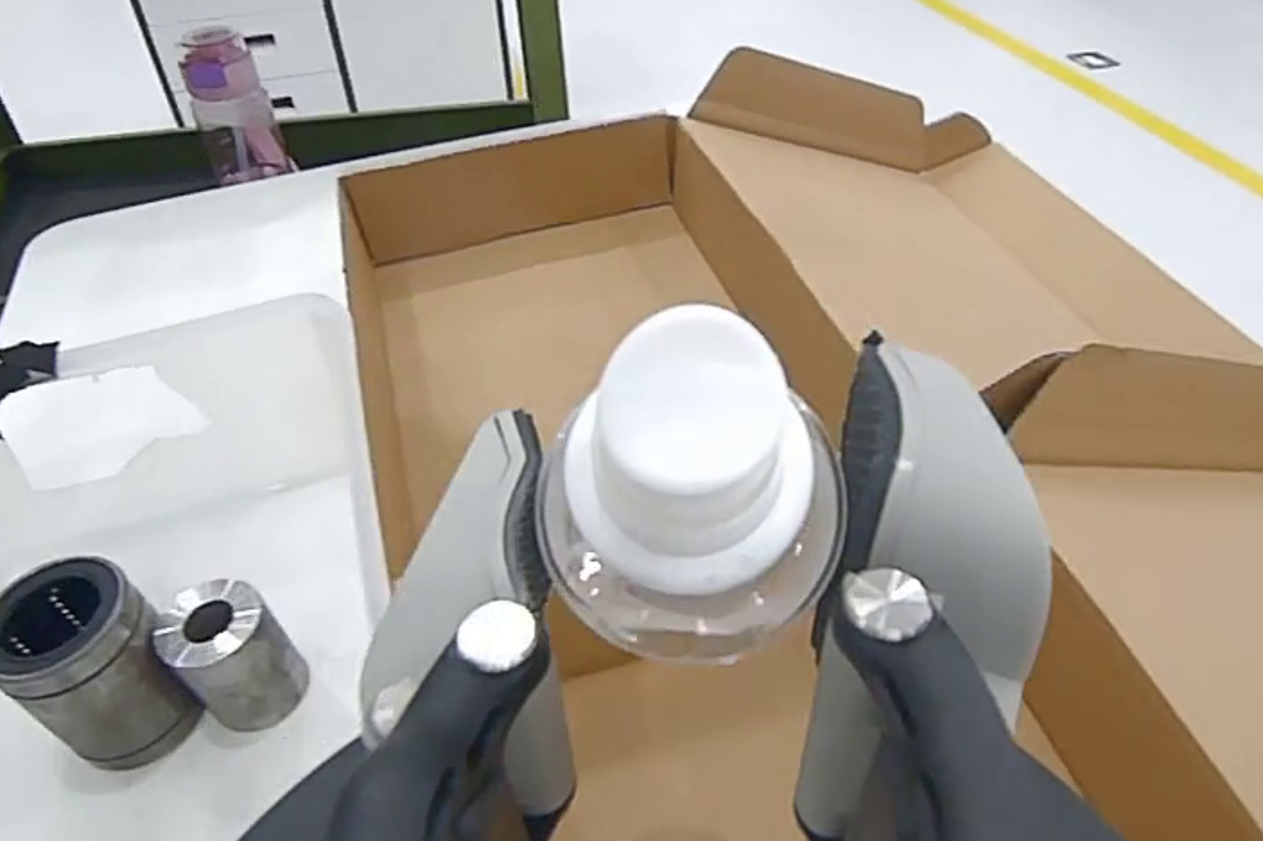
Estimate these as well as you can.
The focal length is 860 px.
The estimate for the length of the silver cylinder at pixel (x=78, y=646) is 8.4 cm.
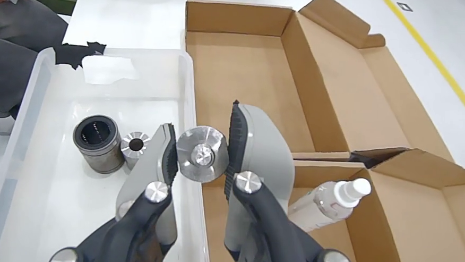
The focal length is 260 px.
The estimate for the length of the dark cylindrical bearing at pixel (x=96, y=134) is 7.8 cm.
